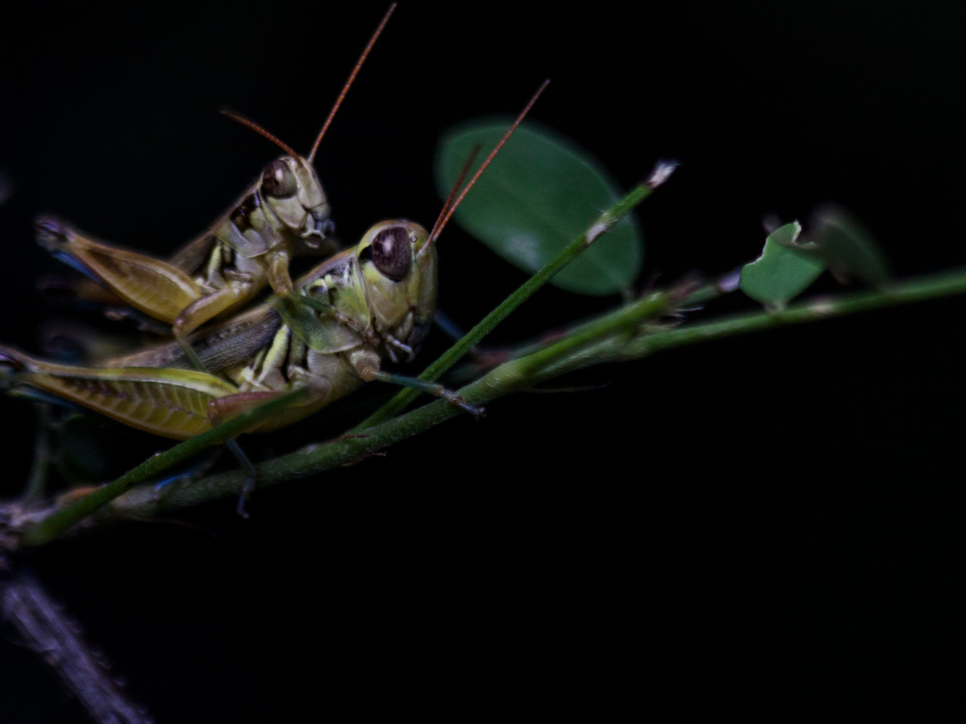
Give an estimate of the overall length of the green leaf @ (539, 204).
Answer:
1.8 cm
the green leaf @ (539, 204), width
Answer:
1.0 cm
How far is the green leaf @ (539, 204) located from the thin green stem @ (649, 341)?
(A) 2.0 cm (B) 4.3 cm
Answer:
A
